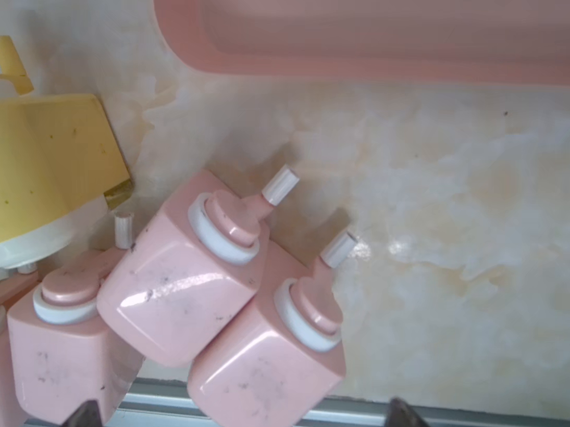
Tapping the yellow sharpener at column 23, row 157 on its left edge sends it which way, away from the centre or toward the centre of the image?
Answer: toward the centre
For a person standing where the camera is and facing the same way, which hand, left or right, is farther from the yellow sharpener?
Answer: right
